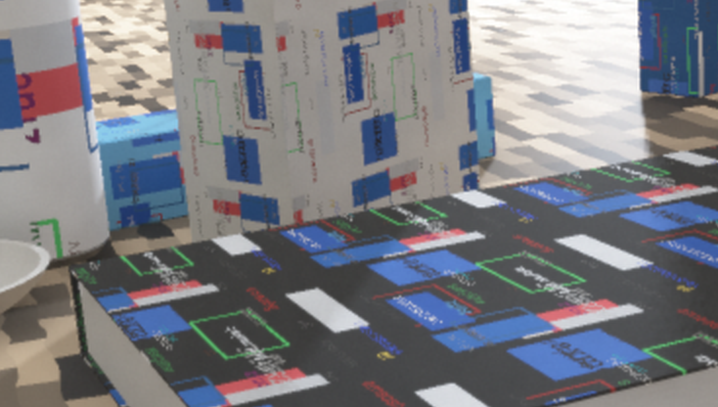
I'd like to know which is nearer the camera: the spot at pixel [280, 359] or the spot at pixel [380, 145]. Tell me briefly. Looks like the spot at pixel [280, 359].
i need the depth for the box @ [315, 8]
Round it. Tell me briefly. Maybe 0.48 m.
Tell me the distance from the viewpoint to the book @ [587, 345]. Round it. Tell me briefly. 0.32 m from the camera.
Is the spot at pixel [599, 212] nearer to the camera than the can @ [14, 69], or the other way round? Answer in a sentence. The spot at pixel [599, 212] is the nearer one.
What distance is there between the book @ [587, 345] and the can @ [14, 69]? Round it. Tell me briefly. About 0.26 m, straight-line.
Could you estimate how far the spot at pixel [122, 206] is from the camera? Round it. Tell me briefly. Roughly 0.57 m.
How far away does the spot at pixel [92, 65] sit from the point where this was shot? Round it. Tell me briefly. Somewhere near 1.03 m.
